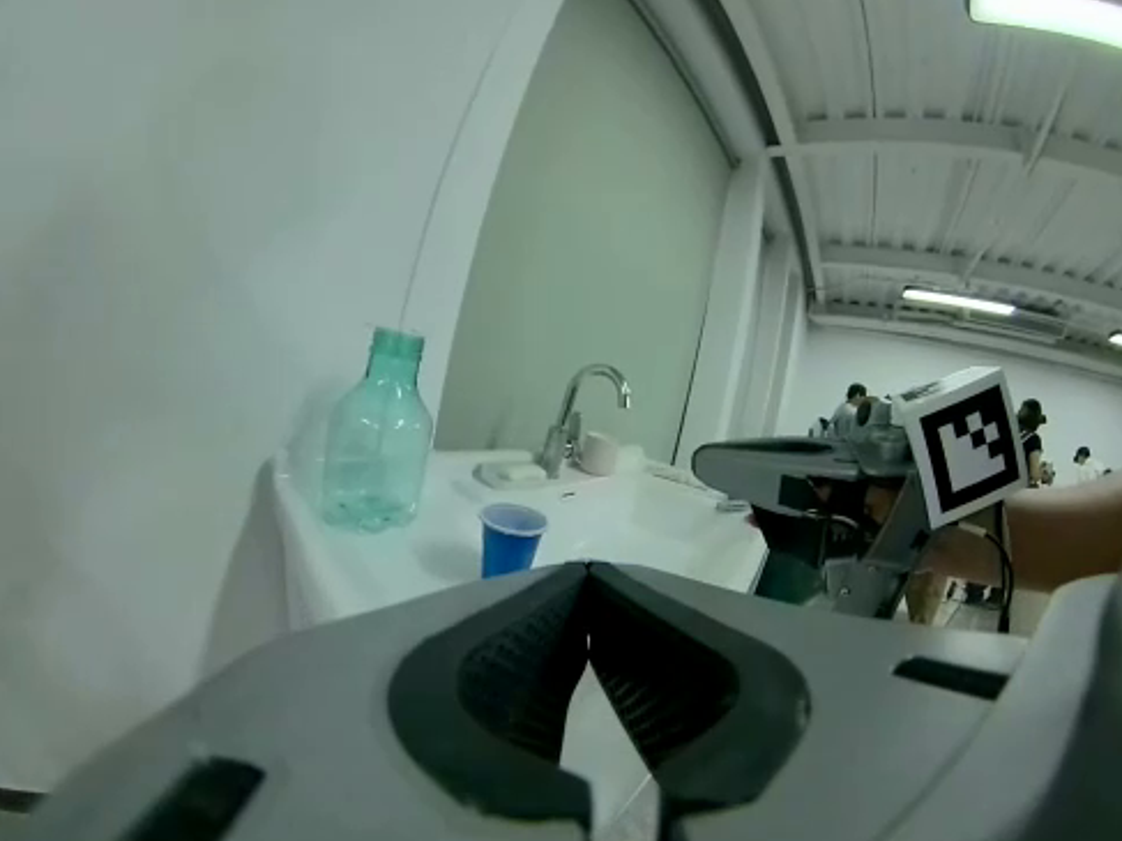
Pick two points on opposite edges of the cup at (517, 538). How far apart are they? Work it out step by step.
Real span ~ 5.7 cm
Edge pixels: (483, 540), (541, 538)
Span in the image = sqrt((541 - 483)**2 + (540 - 538)**2) = 58 px
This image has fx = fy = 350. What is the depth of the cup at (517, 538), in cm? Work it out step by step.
Depth = focal length * real span / span in the image = 350 * 5.7 / 58 = 34.4 cm
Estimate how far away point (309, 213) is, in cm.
35.8
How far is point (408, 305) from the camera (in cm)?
49.7
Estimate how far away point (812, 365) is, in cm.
380.1
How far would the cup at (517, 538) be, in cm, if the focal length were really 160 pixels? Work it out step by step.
Depth = focal length * real span / span in the image = 160 * 5.7 / 58 = 15.7 cm
